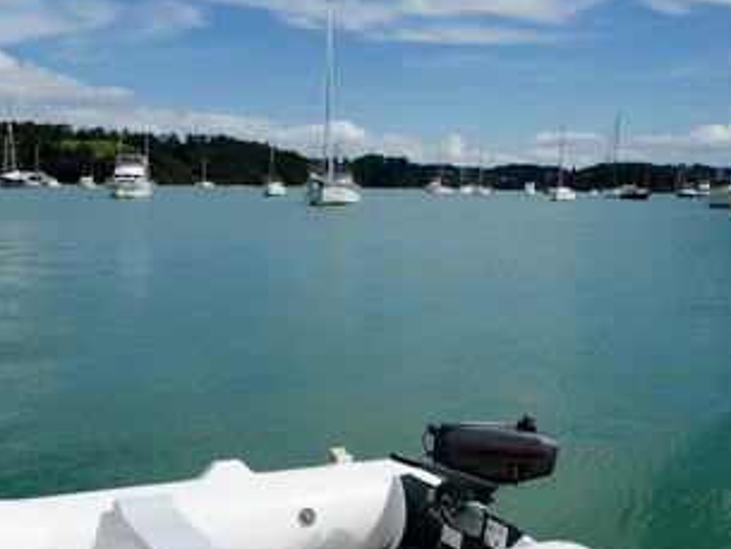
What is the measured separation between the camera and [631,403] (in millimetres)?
12404

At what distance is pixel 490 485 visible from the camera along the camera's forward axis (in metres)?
5.70

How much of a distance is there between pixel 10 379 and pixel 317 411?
4386mm

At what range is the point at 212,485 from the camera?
5.65m

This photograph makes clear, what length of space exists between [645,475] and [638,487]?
1.27 feet

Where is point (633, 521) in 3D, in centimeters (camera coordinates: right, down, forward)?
(236, 218, 821)

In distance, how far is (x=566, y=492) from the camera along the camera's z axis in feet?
29.1

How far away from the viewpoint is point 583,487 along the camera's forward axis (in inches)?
355

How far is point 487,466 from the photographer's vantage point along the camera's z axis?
5881 millimetres

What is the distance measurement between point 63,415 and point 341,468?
5.74m

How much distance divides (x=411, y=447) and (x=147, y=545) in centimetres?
556

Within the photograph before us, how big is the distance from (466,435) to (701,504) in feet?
12.6

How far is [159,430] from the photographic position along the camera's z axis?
1046 cm

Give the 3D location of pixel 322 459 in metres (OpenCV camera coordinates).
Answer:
(-0.45, 1.94, 9.69)

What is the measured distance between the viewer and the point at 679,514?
8.42 meters

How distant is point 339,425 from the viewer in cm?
1087

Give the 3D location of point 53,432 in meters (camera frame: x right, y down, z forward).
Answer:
(-3.45, 1.76, 10.18)
